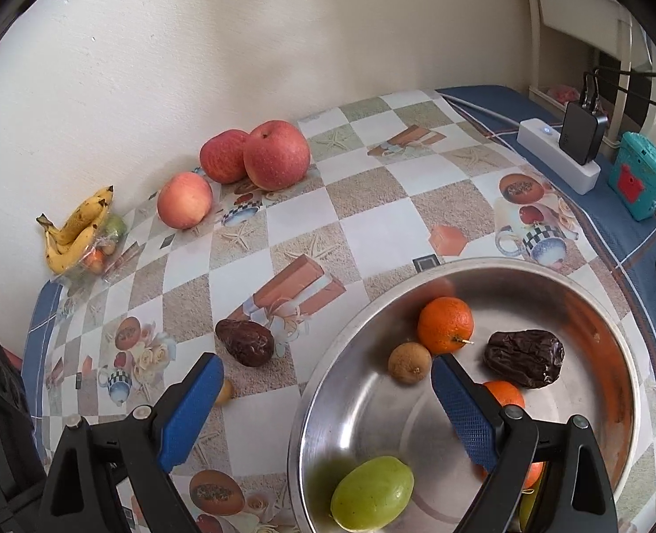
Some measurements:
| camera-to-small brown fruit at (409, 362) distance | 144mm |
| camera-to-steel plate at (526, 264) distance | 143mm |
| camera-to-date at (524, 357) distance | 122mm |
